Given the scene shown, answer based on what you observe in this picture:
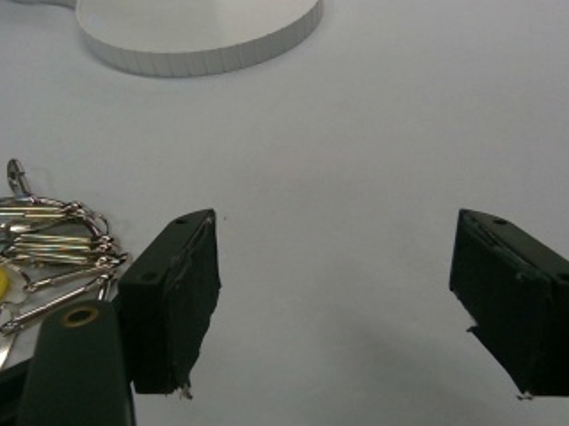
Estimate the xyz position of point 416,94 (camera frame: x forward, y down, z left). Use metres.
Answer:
(0.208, -0.065, -0.073)

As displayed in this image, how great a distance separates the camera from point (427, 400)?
118 mm

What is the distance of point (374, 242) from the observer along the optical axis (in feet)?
0.50

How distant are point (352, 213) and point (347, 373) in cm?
6.5

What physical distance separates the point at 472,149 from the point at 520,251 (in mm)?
122

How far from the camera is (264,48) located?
23.1cm

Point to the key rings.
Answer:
[22,242]

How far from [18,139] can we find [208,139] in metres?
0.10

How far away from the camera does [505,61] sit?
0.22m

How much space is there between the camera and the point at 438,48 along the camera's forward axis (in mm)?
234

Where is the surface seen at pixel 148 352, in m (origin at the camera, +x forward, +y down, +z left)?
(0.069, 0.025, 0.024)

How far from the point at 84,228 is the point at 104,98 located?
0.10 meters

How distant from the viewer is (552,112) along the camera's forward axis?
194 mm

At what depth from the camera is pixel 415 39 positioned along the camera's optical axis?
24.1 centimetres

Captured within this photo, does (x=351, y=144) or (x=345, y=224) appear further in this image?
(x=351, y=144)

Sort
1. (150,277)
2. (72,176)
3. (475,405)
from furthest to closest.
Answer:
1. (72,176)
2. (475,405)
3. (150,277)

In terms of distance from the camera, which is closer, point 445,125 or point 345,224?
point 345,224

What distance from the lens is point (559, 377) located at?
67 mm
